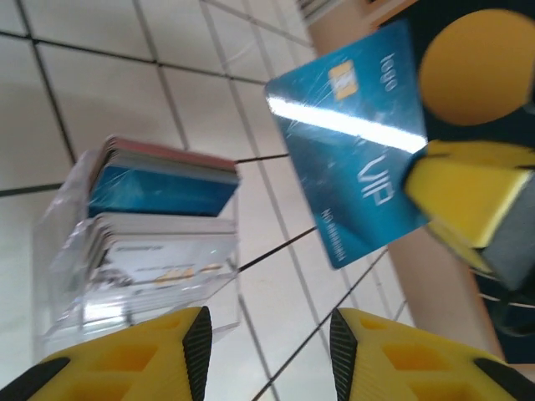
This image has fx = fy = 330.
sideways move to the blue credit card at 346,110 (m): right by 0.027
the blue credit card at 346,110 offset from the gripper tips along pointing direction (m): 0.051
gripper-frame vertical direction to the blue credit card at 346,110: up
